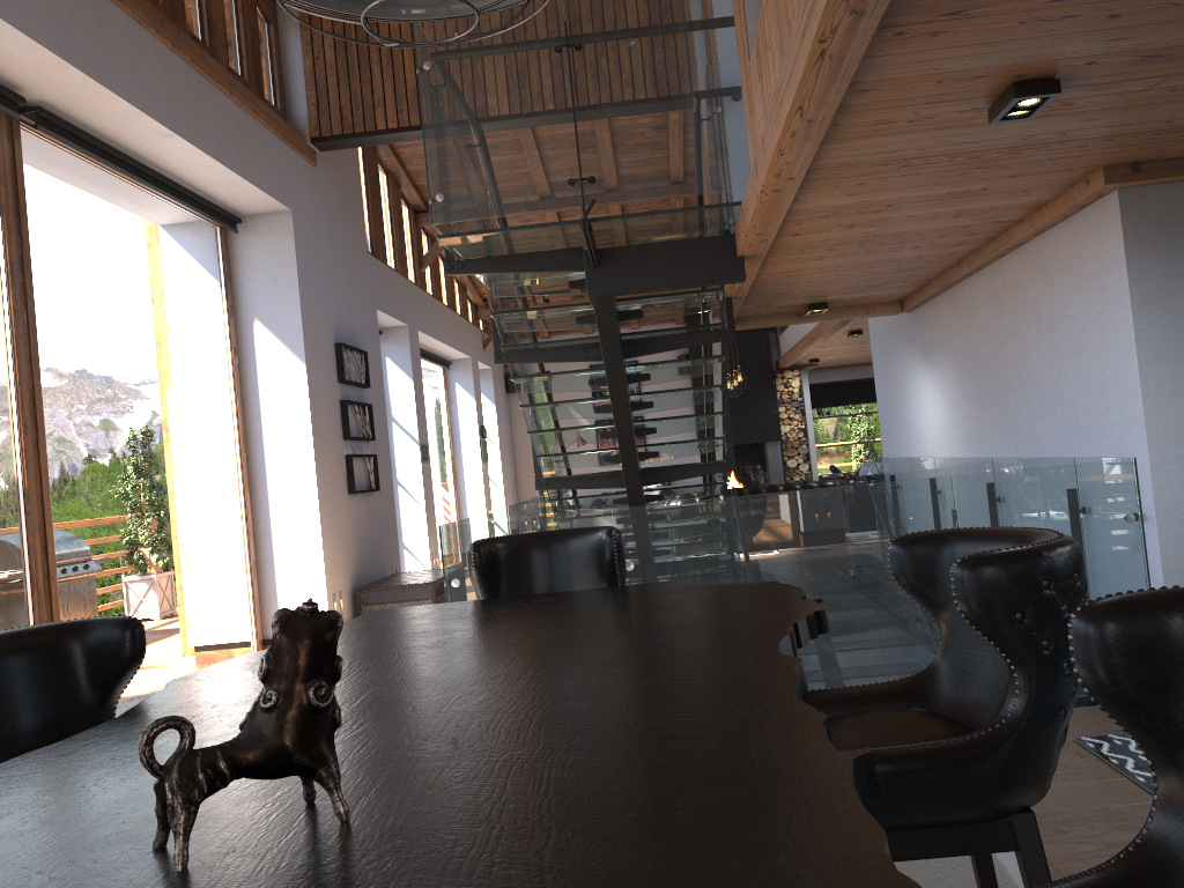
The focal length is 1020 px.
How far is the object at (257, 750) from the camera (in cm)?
112.6
